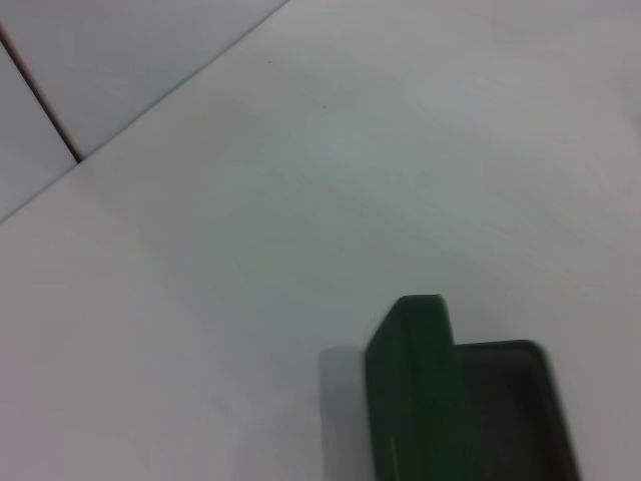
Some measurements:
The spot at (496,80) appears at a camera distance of 361 mm.
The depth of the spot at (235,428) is 271 mm.
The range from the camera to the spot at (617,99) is 351 mm.
